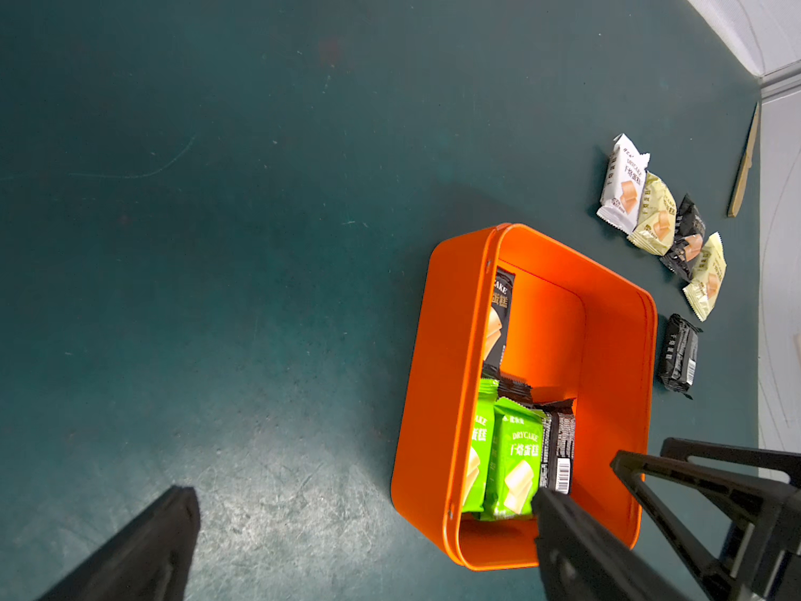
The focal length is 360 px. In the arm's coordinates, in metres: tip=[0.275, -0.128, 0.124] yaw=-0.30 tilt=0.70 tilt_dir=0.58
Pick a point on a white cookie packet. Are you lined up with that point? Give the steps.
White cookie packet: at (627, 165)
Where the gripper would land if lowered vertically: (268, 421)
Error right in the picture ≈ 0.339 m
Error up in the picture ≈ 0.197 m
Picture right, in the arm's axes = (cos(yaw), sin(yaw)) = (cos(-0.30), sin(-0.30)) = (0.955, -0.296)
Picture up, in the arm's axes = (-sin(yaw), cos(yaw)) = (0.296, 0.955)
Move = error right · picture right + error up · picture up = 0.339 · (0.955, -0.296) + 0.197 · (0.296, 0.955) = (0.382, 0.088) m
Goal = tip + move = (0.275, -0.128) + (0.382, 0.088) = (0.657, -0.040) m
Distance to move = √(0.382² + 0.088²) = 0.392 m
Lined up (within 0.02 m)? 0.392 ≥ 0.02, so no
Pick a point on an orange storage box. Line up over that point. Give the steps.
Orange storage box: at (581, 315)
Where the gripper would land if lowered vertically: (268, 421)
Error right in the picture ≈ 0.274 m
Error up in the picture ≈ 0.059 m
Picture right, in the arm's axes = (cos(yaw), sin(yaw)) = (cos(-0.30), sin(-0.30)) = (0.955, -0.296)
Picture up, in the arm's axes = (-sin(yaw), cos(yaw)) = (0.296, 0.955)
Move = error right · picture right + error up · picture up = 0.274 · (0.955, -0.296) + 0.059 · (0.296, 0.955) = (0.279, -0.025) m
Goal = tip + move = (0.275, -0.128) + (0.279, -0.025) = (0.554, -0.153) m
Distance to move = √(0.279² + (-0.025)²) = 0.280 m
Already lined up (within 0.02 m)? 0.280 ≥ 0.02, so no
